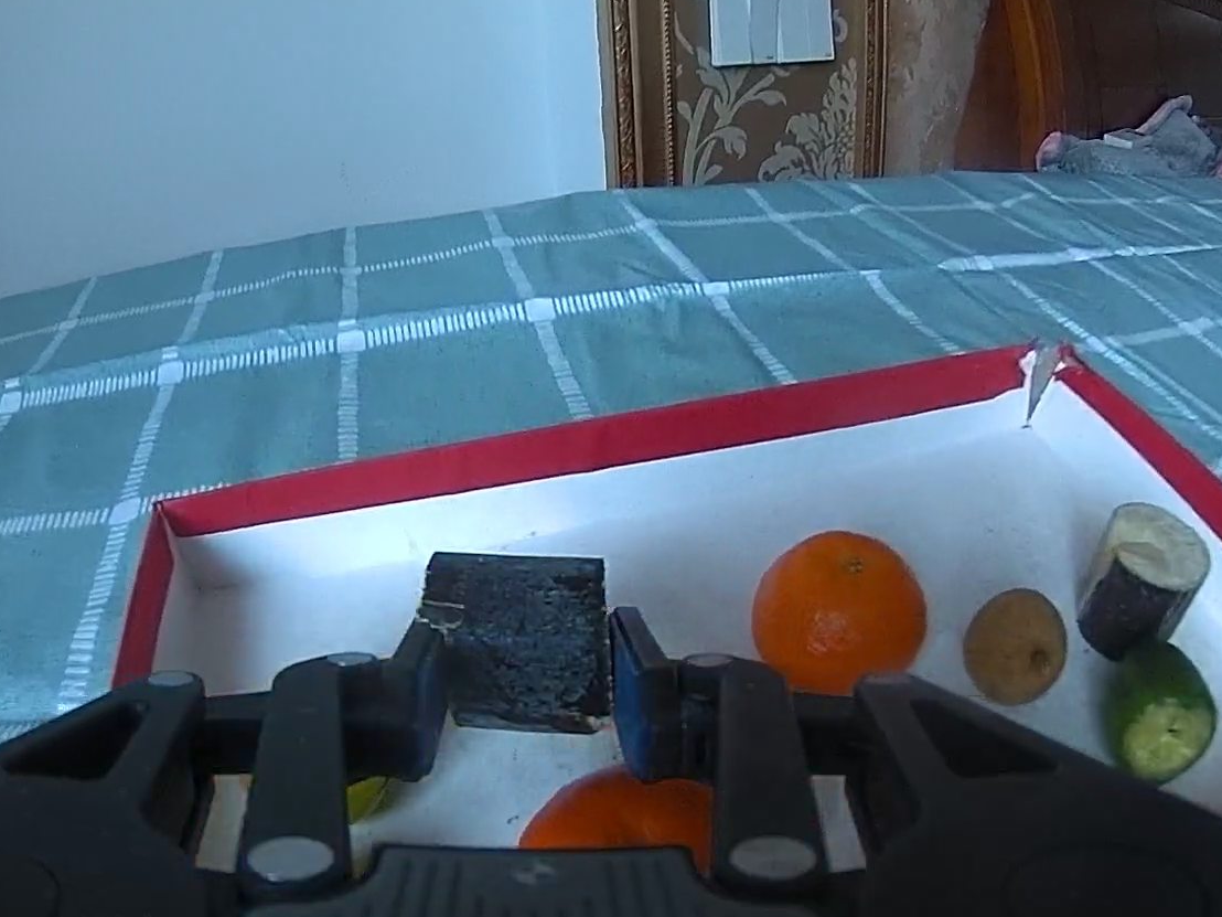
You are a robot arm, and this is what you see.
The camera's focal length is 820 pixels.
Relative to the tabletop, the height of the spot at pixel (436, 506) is 0.8 inches.
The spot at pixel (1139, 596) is 1.1 inches above the tabletop.
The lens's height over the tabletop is 6.7 inches.
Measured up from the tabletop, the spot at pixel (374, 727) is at 3.4 inches.
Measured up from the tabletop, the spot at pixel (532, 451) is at 1.2 inches.
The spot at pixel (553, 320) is 0.0 inches above the tabletop.
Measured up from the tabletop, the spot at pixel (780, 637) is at 1.0 inches.
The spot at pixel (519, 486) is 0.9 inches above the tabletop.
